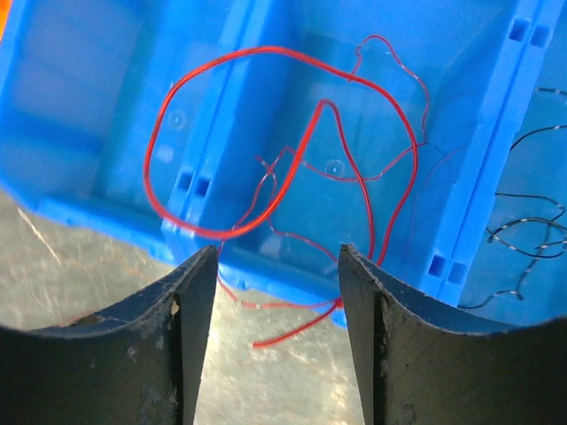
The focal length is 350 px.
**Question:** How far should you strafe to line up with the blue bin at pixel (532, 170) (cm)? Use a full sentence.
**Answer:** The lateral shift required before the jaws line up with the blue bin at pixel (532, 170) is 21.2 cm right.

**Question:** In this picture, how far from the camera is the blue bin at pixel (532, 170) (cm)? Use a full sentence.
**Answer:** The range from the camera to the blue bin at pixel (532, 170) is 28.4 cm.

